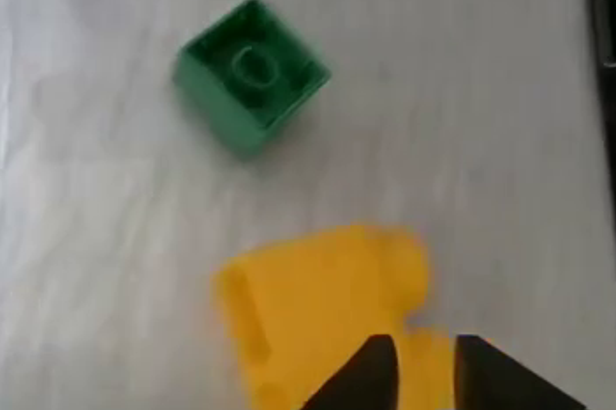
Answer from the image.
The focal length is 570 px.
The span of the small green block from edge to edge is 35 millimetres.
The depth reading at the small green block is 166 millimetres.
